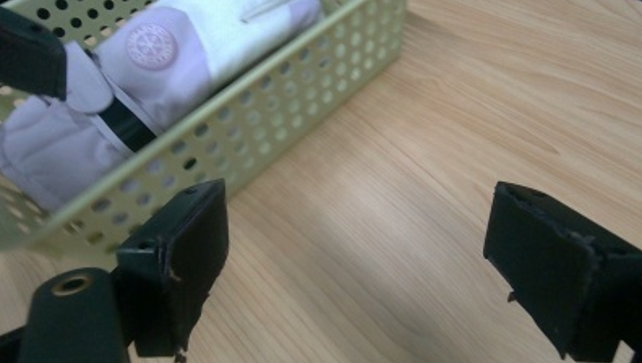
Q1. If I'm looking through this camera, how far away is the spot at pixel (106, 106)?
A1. 0.209 m.

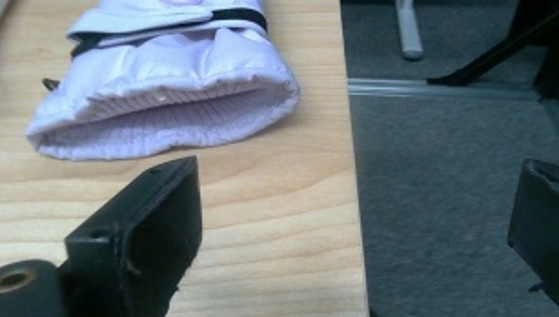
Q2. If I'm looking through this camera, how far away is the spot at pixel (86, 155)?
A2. 0.182 m.

